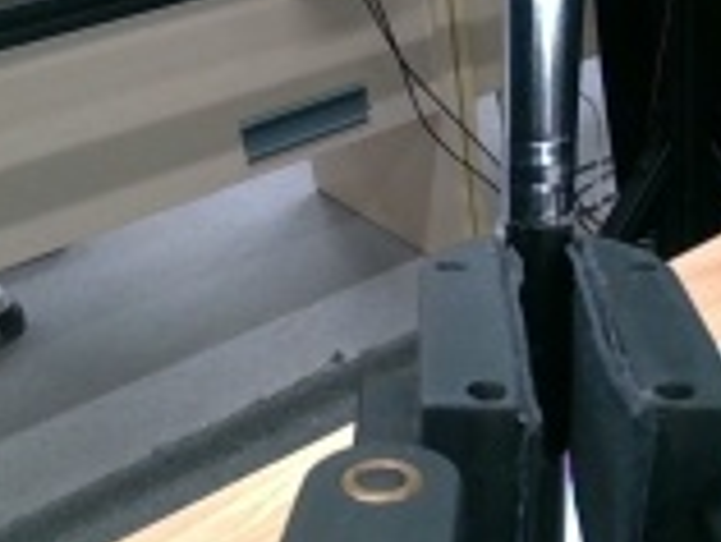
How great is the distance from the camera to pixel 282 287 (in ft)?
6.246

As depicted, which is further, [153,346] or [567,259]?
[153,346]

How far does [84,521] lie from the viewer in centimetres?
141.9

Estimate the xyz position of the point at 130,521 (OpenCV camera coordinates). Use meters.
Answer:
(-0.314, 0.345, 1.404)

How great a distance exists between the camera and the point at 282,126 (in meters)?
1.508

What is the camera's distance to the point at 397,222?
197.1cm

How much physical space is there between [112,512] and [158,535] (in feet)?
3.414

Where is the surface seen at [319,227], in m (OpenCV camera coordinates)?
(-0.082, -0.092, 2.097)

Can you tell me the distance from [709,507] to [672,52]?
139.1cm

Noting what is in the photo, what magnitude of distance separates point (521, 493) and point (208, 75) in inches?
54.70

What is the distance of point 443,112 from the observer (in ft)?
5.331

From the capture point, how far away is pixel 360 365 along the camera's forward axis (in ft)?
5.351

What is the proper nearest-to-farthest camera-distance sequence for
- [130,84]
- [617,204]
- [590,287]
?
[590,287] → [130,84] → [617,204]

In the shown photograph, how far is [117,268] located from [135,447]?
0.611m

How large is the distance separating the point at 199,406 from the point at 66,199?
40.6 cm

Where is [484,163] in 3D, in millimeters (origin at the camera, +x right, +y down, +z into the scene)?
(215, -185, 1697)

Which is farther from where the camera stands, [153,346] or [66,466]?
[153,346]

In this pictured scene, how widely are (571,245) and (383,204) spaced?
188.7cm

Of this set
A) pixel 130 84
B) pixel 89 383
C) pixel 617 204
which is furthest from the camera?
pixel 89 383

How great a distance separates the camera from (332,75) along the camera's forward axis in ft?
4.956

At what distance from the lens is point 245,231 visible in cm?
212.1

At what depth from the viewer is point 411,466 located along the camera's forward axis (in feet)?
0.237
